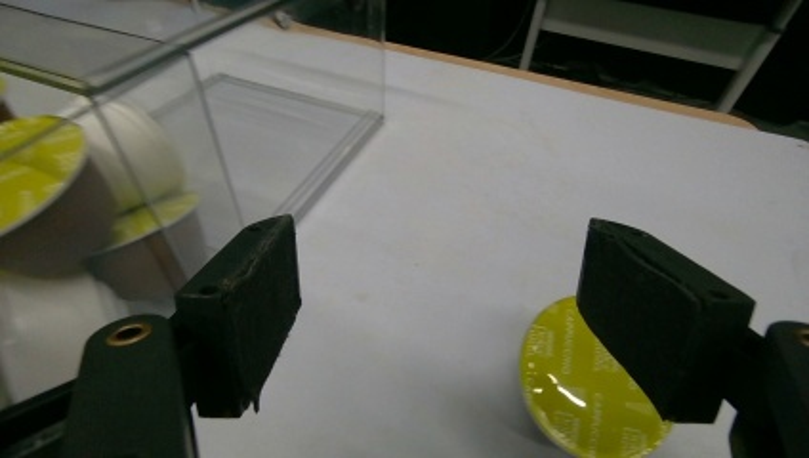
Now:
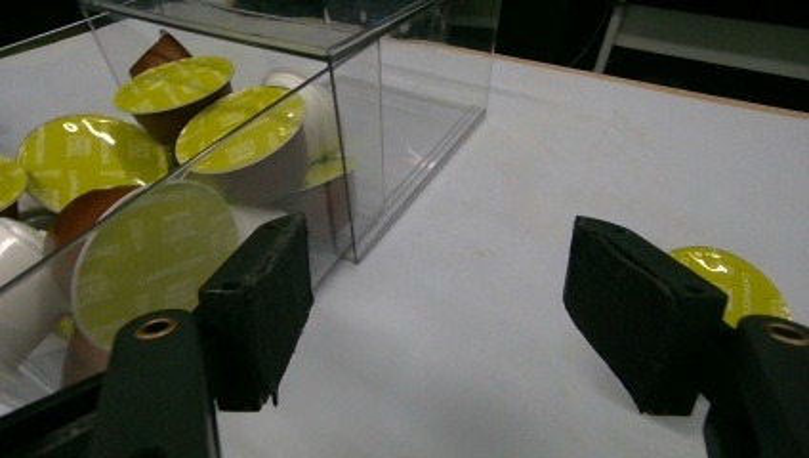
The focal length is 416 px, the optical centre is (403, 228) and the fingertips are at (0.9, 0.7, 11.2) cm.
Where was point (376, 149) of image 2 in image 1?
[224, 180]
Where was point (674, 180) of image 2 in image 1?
[577, 192]
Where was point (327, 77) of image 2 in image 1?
[97, 112]
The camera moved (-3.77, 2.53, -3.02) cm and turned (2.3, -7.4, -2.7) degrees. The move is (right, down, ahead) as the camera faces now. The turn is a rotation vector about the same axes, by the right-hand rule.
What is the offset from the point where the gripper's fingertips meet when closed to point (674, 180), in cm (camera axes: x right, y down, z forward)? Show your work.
In image 1: (577, 192)
Lens distortion: small
Corrected for the turn = (577, 192) rotated by (-2.3, 7.4, 2.7) degrees = (645, 217)
Disparity in y = 217 - 180 = 37 px
Pixels from centre = 217 - 228 = -11 px
Depth = (focal length × move down - pixels from centre × move ahead) / disparity = (416 × 2.53 - (-11) × (-3.02)) / 37 = (1052.48 - 33.22) / 37 = 1019.26 / 37 = 27.5 cm
Right of the camera = (x - centre x) × depth / focal length = (674 - 403) × 27.5 / 416 = 17.9 cm
Down from the camera = (y - centre y) × depth / focal length = (180 - 228) × 27.5 / 416 = -3.2 cm
From the fingertips = (right, down, depth) - fingertips = (17.9, -3.2, 27.5) - (0.9, 0.7, 11.2) = (17.0, -3.9, 16.3) cm
Between the fingers? no
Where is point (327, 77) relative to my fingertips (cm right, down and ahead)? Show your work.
In image 1: (97, 112)
Lens distortion: small
Corrected for the turn = (97, 112) rotated by (-2.3, 7.4, 2.7) degrees = (180, 126)
Disparity in x = 180 - 327 = -147 px
Pixels from centre = 180 - 403 = -223 px
Depth = (focal length × move right - pixels from centre × move ahead) / disparity = (416 × (-3.77) - (-223) × (-3.02)) / (-147) = (-1568.32 - 673.46) / (-147) = -2241.78 / (-147) = 15.3 cm
Right of the camera = (x - centre x) × depth / focal length = (327 - 403) × 15.3 / 416 = -2.8 cm
Down from the camera = (y - centre y) × depth / focal length = (77 - 228) × 15.3 / 416 = -5.6 cm
From the fingertips = (right, down, depth) - fingertips = (-2.8, -5.6, 15.3) - (0.9, 0.7, 11.2) = (-3.7, -6.3, 4.1) cm
Between the fingers? no
